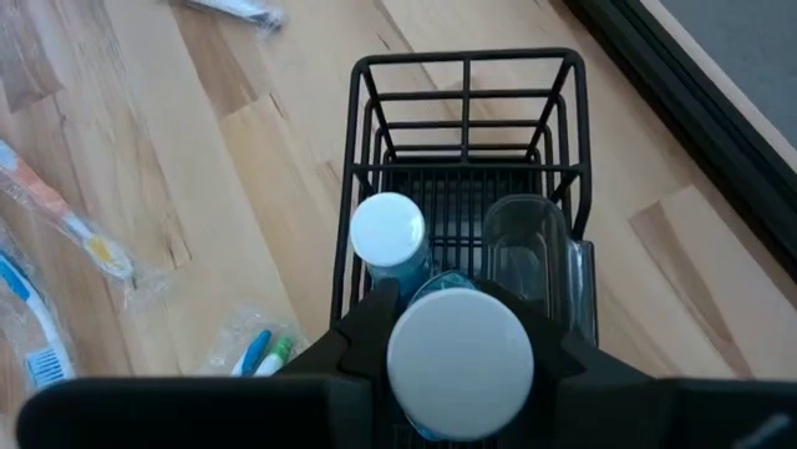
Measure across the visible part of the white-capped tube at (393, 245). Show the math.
Real span ≈ 2.0 cm
Endpoints: (364, 262), (425, 228)
Span in the image = √((425 - 364)² + (262 - 228)²) = 70 px
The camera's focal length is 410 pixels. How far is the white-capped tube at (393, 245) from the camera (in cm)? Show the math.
Distance = focal length × real span / span in the image = 410 × 2.0 / 70 = 11.7 cm
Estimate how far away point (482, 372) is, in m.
0.065
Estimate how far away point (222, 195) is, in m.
0.244
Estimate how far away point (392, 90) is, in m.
0.248
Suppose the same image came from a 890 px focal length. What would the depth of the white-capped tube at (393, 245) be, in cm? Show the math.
Distance = focal length × real span / span in the image = 890 × 2.0 / 70 = 25.4 cm
